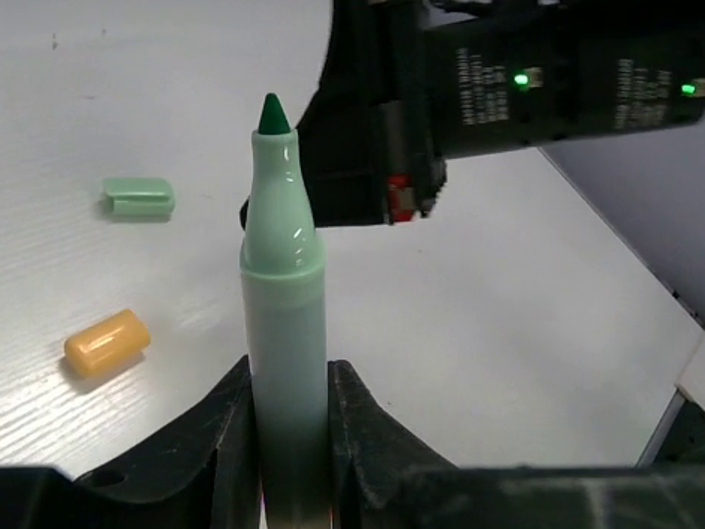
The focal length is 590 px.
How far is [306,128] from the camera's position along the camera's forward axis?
0.266 meters

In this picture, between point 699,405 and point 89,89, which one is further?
point 699,405

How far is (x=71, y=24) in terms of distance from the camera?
438 mm

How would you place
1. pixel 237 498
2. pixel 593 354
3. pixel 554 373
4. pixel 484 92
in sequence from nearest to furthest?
pixel 237 498, pixel 484 92, pixel 554 373, pixel 593 354

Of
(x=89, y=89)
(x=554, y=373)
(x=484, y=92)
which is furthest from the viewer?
(x=554, y=373)

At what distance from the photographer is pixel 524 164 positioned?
66.5 cm

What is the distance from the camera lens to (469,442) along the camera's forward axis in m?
0.394

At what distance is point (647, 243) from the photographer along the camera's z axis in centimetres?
72.1

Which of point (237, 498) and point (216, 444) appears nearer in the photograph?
point (237, 498)

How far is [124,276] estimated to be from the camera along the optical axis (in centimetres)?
33.7

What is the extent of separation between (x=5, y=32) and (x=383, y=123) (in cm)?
31.8

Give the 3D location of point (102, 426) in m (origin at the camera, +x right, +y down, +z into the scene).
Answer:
(-0.126, 0.081, 0.282)

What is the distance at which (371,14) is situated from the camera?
0.238 m

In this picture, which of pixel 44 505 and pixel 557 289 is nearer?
pixel 44 505

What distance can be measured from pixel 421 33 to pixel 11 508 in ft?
0.764

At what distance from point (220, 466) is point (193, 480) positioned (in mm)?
11

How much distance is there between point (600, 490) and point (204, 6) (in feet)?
1.905

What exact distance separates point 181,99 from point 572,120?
311 millimetres

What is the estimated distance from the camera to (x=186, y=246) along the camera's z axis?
1.220ft

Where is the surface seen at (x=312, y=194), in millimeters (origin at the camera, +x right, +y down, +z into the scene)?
(-19, -32, 274)

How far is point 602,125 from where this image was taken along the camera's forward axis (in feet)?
0.777

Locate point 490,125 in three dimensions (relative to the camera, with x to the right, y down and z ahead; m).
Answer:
(0.055, -0.056, 0.242)

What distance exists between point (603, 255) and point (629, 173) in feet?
0.444
